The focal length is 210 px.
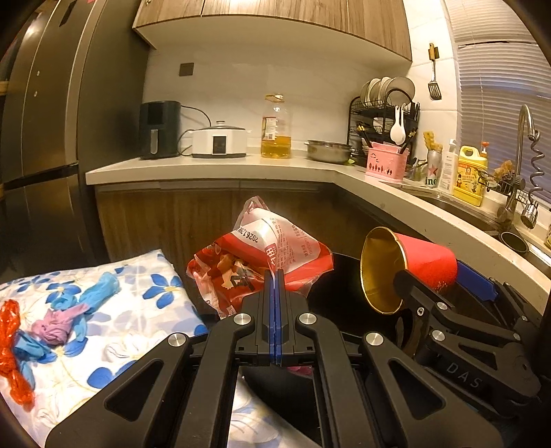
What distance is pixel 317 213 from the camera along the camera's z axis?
2.700ft

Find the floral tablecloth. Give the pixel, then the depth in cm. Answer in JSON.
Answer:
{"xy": [137, 310], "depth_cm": 27.4}

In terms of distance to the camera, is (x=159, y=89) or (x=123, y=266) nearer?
(x=123, y=266)

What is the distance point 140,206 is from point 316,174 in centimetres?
67.1

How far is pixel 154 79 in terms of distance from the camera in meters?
0.93

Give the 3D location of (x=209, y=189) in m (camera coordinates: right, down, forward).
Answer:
(-0.226, -0.126, 0.720)

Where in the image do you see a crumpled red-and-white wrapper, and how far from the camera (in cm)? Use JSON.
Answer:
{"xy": [261, 261], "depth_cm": 12.6}

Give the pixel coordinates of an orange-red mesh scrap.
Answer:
(8, 347)

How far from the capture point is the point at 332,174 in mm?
744

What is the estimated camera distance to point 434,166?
0.75 metres

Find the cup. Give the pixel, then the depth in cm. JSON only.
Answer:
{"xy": [409, 265], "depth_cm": 12.7}

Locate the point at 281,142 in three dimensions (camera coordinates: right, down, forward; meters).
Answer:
(0.039, -0.414, 1.011)

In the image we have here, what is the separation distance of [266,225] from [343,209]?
0.66m

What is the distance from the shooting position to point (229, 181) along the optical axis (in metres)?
0.72

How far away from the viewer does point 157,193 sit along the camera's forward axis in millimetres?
690

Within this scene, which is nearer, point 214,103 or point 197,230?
point 197,230

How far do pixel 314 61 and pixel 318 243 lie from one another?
1.40 meters

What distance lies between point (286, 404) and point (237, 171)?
0.66 meters

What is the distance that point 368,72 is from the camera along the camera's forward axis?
43.18 inches

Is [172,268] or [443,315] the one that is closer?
[443,315]

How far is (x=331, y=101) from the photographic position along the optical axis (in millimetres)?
1166
